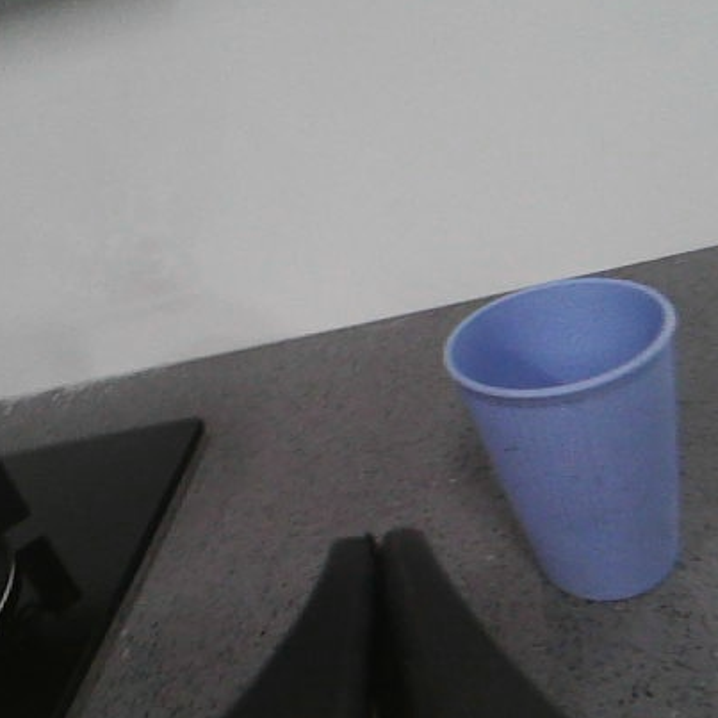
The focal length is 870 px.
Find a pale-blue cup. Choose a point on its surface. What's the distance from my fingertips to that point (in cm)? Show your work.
Where the fingertips would meet: at (388, 598), depth: about 11.7 cm
Pale-blue cup: at (576, 435), depth: about 28.5 cm
Forward = object depth - fingertip depth = 28.5 - 11.7 = 16.8 cm
Right of the fingertips: about 6.2 cm
Down from the fingertips: about -0.7 cm
Distance = sqrt(forward^2 + right^2 + down^2) = sqrt(16.8^2 + 6.2^2 + (-0.7)^2) = 17.9 cm
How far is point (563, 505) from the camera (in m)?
0.307
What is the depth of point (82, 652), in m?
0.388
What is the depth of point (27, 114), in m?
0.575
